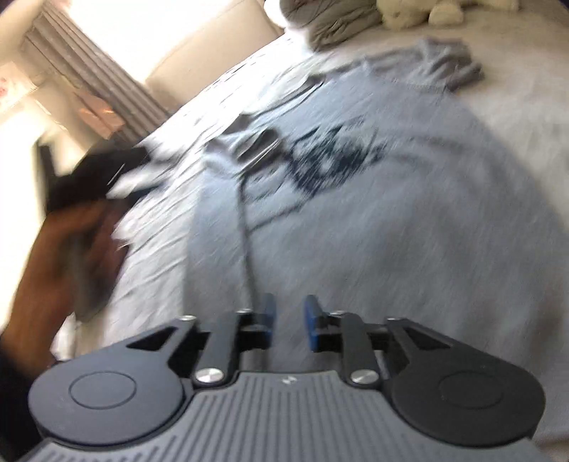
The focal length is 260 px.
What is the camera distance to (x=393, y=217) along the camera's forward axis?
0.188 metres

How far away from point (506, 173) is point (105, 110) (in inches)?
111.74

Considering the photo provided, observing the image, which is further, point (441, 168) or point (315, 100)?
point (315, 100)

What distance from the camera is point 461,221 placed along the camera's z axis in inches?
6.32

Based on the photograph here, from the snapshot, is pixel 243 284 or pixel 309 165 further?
pixel 309 165

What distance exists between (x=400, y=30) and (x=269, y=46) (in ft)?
3.025

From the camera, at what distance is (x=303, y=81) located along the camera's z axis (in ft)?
1.633

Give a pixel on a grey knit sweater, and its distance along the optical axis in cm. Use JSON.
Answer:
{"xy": [373, 220], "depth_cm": 19.4}

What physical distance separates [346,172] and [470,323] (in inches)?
6.98

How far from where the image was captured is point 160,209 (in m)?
0.515

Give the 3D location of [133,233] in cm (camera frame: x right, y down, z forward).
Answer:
(-35.9, -0.8, 54.3)

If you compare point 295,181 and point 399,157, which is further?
point 295,181

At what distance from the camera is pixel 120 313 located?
1.221 ft

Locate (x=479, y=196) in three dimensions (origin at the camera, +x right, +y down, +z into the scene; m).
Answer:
(0.145, -0.030, 0.160)

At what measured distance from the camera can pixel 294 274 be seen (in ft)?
0.681

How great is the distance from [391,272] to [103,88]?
9.258 ft

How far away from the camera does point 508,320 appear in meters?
0.107

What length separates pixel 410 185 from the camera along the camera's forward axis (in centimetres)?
20.1
